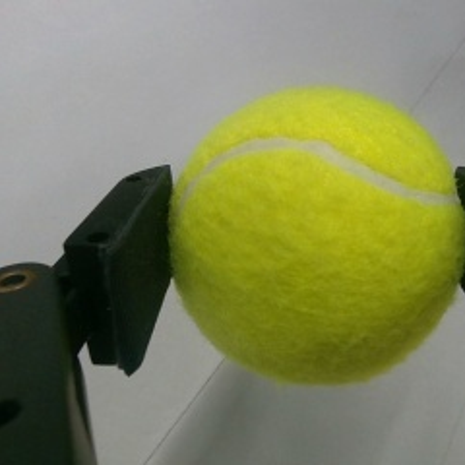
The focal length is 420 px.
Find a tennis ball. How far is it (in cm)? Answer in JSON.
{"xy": [320, 217], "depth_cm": 7.9}
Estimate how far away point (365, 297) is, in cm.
8.2
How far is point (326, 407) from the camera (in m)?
0.165
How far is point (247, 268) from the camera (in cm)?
8.4
